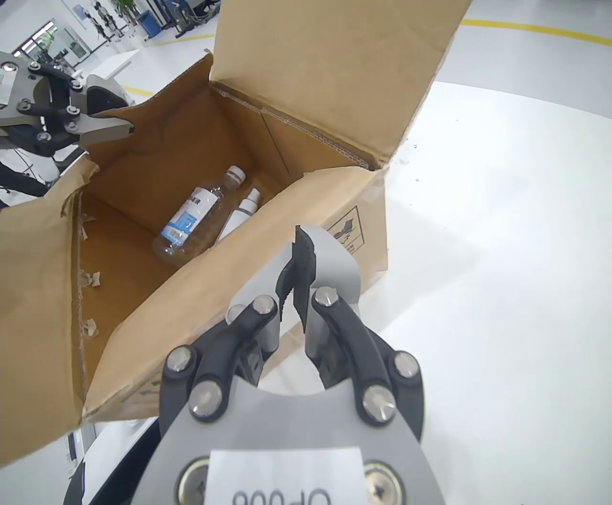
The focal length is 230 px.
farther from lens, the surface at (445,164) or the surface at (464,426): The surface at (445,164).
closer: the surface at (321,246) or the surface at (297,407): The surface at (297,407).
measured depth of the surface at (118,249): 255 mm.
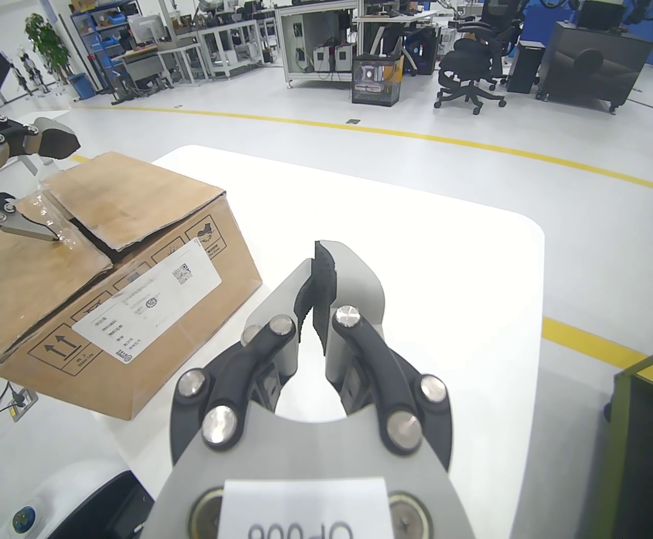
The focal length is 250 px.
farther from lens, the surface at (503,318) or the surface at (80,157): The surface at (80,157).
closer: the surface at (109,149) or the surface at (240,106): The surface at (109,149).
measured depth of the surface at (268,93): 3294 mm.
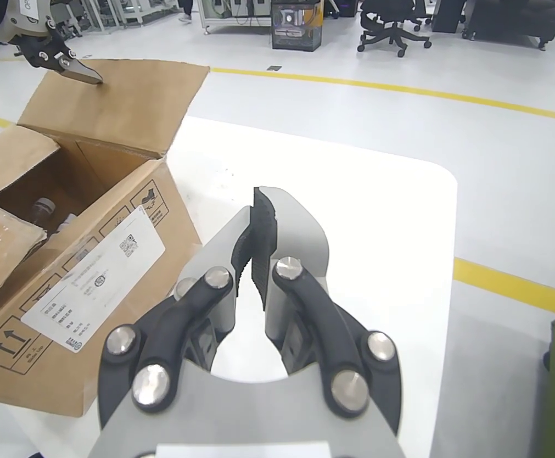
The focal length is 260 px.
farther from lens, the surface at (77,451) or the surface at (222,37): The surface at (222,37).
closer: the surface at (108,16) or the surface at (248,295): The surface at (248,295).
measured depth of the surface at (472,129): 1579 mm.
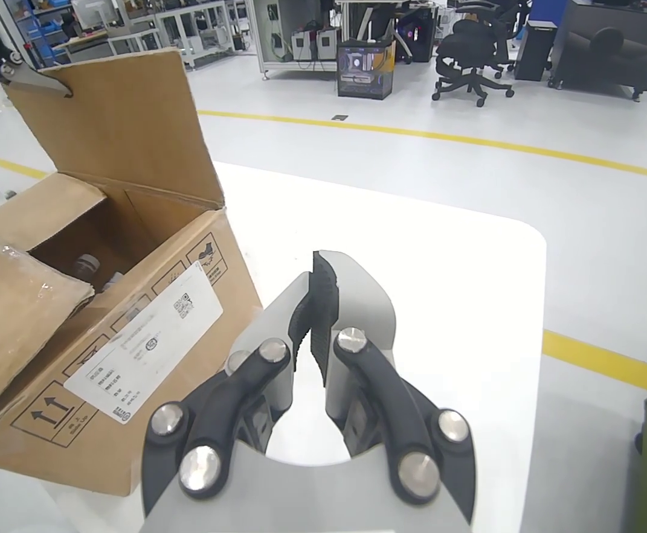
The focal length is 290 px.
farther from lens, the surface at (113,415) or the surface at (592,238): The surface at (592,238).
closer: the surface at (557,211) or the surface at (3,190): The surface at (557,211).
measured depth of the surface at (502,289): 369 mm.
